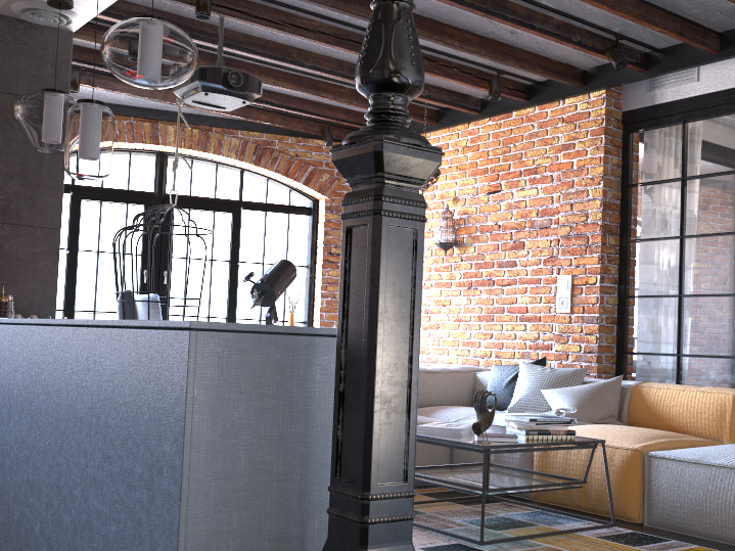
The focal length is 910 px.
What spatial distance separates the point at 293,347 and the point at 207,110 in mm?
5387

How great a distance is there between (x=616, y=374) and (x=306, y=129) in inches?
137

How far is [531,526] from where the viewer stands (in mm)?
4042

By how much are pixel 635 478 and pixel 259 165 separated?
487cm

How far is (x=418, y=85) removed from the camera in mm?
2121

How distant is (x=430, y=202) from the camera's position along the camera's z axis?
7.45 meters

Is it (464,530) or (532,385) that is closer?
(464,530)

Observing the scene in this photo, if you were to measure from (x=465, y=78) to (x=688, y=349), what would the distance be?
2326 mm

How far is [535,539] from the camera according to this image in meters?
3.78

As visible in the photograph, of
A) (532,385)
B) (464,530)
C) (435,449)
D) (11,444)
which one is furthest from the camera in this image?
(532,385)

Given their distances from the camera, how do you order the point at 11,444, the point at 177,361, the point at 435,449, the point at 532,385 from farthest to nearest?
the point at 532,385, the point at 435,449, the point at 11,444, the point at 177,361

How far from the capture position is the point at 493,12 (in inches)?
194

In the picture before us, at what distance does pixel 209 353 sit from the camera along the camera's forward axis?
2.14 meters

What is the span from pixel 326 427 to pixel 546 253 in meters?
4.30

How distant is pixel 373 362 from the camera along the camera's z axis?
2.02 metres

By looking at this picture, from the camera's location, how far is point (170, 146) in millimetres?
7878

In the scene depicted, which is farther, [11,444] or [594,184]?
[594,184]

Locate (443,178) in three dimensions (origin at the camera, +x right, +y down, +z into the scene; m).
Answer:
(0.61, -0.79, 7.35)

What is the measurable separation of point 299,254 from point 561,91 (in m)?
40.0

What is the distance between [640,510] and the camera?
424 cm

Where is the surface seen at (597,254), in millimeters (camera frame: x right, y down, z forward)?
(1533, -143, 5996)

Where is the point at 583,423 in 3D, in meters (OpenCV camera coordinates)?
(1.21, 0.83, 5.05)

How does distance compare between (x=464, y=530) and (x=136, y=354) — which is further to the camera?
(x=464, y=530)
